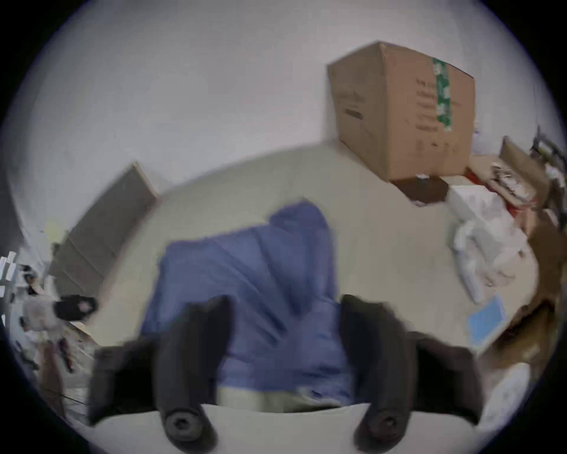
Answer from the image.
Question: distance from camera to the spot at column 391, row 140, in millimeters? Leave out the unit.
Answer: 441

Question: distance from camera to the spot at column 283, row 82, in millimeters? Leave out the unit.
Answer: 735

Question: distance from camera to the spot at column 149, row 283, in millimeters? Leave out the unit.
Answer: 455

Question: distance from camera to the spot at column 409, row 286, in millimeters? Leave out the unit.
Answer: 274

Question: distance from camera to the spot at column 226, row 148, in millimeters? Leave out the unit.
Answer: 1006

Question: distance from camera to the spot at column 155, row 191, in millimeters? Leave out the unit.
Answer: 1155

